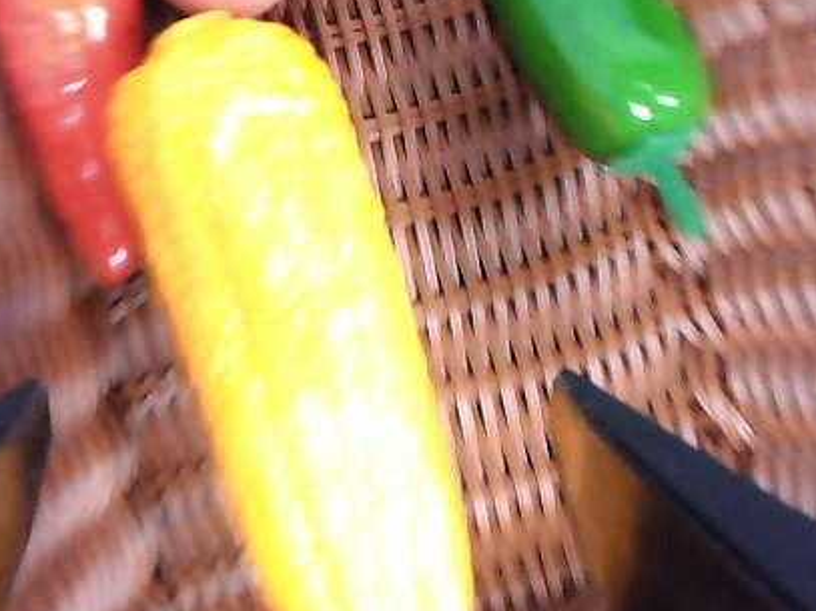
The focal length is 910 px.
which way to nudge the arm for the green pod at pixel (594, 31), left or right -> right
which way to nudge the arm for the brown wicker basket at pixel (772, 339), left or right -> right
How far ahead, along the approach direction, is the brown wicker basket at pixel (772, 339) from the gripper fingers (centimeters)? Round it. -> 7 centimeters
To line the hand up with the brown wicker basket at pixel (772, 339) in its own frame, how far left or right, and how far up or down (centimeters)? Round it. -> right by 10 centimeters; down by 3 centimeters
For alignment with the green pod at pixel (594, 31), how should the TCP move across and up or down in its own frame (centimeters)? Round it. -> right by 6 centimeters; up by 3 centimeters
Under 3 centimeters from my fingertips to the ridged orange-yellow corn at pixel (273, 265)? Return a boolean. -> false
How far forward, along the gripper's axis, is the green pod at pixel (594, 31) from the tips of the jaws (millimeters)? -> 84 millimeters
